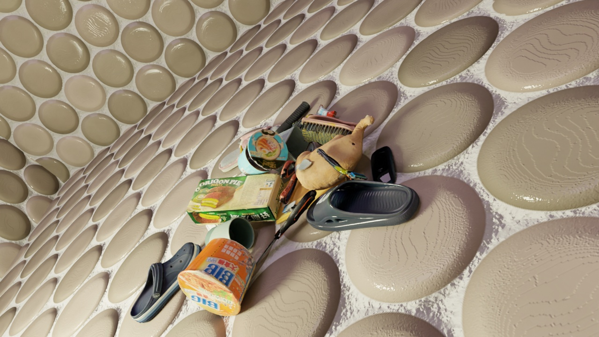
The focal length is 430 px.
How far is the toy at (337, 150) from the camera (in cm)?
100.2
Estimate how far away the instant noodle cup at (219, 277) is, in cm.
93.8
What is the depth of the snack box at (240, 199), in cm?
111.4
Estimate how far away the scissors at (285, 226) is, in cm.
99.0
